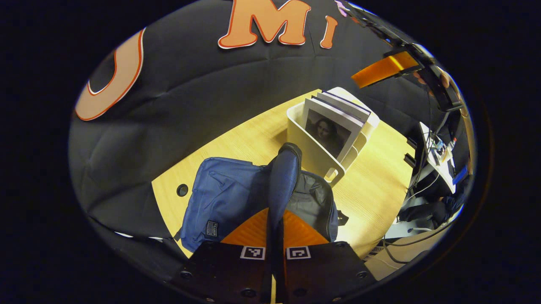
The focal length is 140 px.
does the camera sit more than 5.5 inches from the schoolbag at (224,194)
Yes
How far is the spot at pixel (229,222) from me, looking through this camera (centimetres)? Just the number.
28.2
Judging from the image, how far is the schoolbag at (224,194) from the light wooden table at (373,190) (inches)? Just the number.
21.2
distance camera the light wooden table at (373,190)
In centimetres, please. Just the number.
40.9
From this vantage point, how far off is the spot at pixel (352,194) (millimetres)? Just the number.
412
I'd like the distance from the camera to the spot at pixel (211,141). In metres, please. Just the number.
0.586
